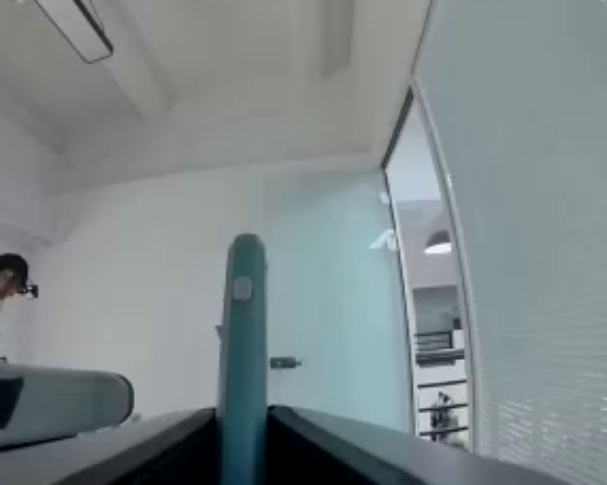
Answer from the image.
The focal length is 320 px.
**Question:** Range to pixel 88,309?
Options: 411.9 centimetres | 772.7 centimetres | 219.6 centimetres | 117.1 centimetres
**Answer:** 219.6 centimetres

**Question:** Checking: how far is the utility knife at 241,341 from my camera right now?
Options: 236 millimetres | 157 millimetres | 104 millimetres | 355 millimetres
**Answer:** 104 millimetres

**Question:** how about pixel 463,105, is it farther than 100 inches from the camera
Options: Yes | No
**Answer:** No

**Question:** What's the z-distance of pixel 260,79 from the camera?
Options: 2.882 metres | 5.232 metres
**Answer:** 2.882 metres

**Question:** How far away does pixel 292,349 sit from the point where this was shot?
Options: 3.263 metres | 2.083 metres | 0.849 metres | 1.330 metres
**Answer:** 2.083 metres

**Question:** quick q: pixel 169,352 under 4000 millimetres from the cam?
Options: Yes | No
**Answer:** Yes

